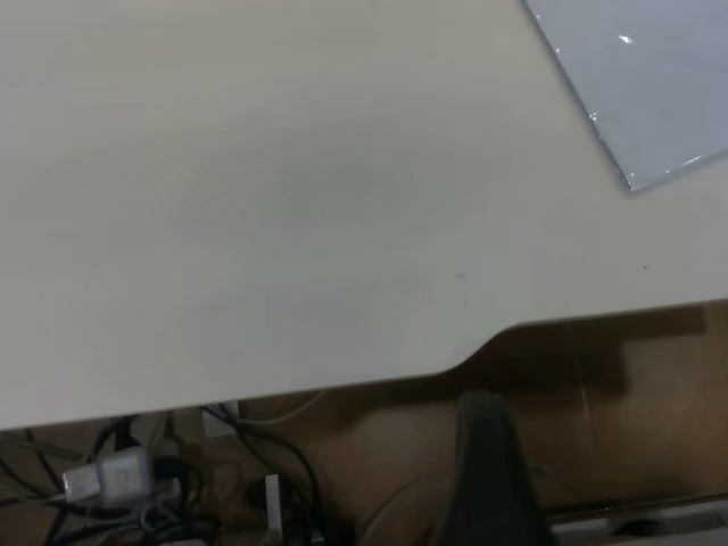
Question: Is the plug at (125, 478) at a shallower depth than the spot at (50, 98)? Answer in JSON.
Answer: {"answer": false}

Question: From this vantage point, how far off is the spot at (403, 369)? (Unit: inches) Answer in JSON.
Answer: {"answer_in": 17.4}

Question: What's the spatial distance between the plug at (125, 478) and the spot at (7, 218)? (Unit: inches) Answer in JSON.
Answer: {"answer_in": 34.7}

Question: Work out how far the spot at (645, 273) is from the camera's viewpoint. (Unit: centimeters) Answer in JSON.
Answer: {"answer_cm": 46.0}

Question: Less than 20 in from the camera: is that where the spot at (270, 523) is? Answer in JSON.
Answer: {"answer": false}

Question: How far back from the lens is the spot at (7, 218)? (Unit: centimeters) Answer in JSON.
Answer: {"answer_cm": 45.4}

